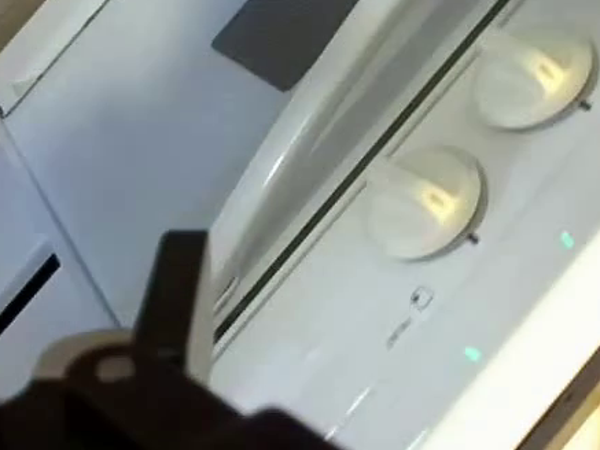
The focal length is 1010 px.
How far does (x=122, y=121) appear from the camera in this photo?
2.474 ft

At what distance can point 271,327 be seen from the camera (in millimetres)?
476

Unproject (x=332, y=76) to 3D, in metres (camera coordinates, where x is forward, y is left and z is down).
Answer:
(0.494, -0.016, -0.074)

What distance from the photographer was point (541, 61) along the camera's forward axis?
1.424 feet

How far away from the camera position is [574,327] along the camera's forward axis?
1.340 feet

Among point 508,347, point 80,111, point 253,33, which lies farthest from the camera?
point 80,111

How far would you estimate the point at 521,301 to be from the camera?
0.402 meters

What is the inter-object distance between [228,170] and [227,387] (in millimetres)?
164

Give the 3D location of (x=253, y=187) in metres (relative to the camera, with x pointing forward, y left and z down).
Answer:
(0.511, 0.024, -0.019)

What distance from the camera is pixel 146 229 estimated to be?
2.054 ft

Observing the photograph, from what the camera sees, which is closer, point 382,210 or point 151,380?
point 151,380

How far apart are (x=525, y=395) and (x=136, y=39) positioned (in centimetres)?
53.2

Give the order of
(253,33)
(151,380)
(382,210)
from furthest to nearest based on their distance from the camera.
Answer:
(253,33), (382,210), (151,380)

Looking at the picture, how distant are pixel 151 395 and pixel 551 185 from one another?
33.1 centimetres

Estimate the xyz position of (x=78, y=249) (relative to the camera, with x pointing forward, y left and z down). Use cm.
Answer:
(67.7, 14.8, 1.6)

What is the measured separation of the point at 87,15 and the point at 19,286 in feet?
0.914

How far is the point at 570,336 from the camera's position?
0.410m

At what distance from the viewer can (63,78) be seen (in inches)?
35.63

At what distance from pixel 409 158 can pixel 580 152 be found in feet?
0.250

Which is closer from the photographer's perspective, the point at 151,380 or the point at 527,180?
the point at 151,380

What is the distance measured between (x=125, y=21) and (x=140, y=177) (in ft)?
0.866

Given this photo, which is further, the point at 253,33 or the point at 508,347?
the point at 253,33

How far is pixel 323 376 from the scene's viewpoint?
442mm
